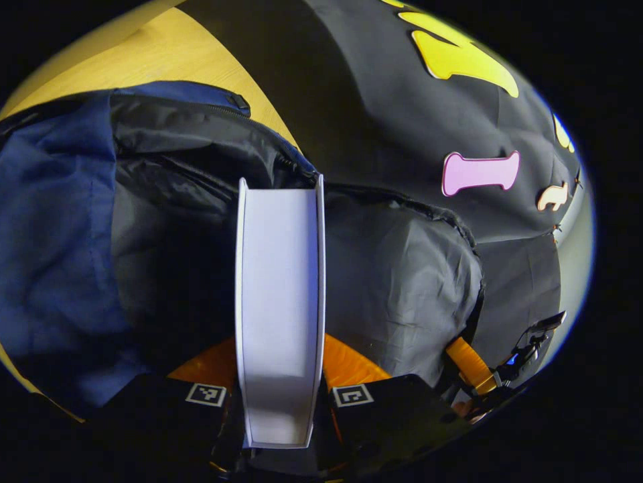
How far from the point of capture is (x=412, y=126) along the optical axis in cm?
34.3

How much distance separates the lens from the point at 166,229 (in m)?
0.112

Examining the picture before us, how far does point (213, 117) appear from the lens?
0.104 meters

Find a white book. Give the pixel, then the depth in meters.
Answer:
(278,302), 0.087 meters

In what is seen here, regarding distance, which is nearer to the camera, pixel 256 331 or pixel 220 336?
pixel 256 331

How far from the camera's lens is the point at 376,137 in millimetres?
383

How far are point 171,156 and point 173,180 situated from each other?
2.0 cm

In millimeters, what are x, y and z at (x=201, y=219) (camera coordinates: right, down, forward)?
(-83, -18, 131)

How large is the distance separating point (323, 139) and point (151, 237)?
1.339 ft

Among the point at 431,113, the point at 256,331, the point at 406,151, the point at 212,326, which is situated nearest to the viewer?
the point at 256,331

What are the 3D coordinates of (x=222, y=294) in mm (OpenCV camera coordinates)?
(-69, 43, 135)

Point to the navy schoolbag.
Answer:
(44, 228)

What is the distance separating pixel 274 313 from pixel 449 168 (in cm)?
49.4

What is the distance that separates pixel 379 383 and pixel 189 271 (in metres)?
0.134

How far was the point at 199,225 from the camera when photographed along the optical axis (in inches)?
5.12

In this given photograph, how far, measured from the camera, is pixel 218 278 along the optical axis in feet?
0.443

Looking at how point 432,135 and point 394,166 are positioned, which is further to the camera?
point 394,166

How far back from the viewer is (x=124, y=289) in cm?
8.3

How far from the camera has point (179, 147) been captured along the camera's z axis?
9.7 centimetres
